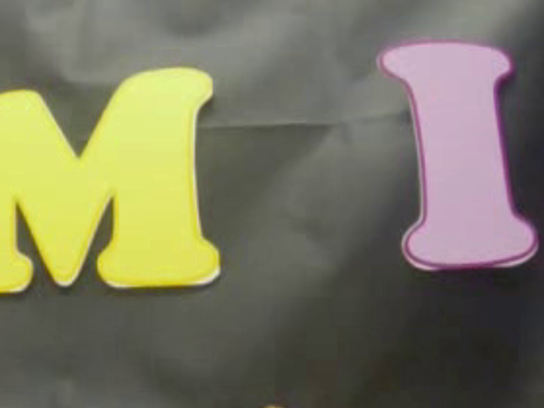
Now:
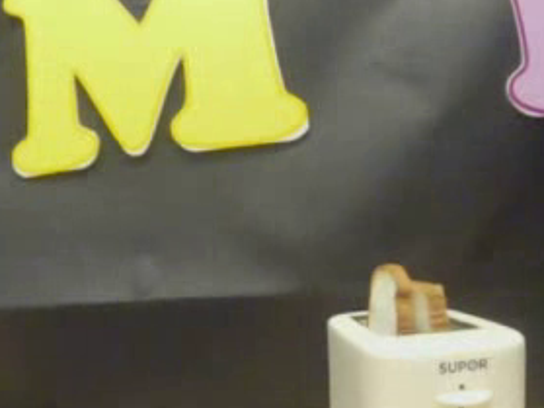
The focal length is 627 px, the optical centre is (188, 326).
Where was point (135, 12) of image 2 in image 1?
[76, 146]
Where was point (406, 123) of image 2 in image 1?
[307, 270]
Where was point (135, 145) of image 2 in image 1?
[64, 275]
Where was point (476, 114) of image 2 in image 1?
[372, 266]
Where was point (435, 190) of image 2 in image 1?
[328, 335]
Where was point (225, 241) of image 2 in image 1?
[135, 368]
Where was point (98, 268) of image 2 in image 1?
[22, 383]
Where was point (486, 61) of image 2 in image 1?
[386, 215]
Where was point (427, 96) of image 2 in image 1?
[328, 249]
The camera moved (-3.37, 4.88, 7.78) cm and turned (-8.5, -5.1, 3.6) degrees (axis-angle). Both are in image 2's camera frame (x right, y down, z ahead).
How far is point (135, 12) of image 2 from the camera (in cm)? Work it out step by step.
Match in image 1: (76, 146)
Lens distortion: too large to triangulate
Depth by eye ≈ 65.0 cm
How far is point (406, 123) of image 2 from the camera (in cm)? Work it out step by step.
Match in image 1: (307, 270)
Lens distortion: too large to triangulate
Depth by eye ≈ 55.8 cm
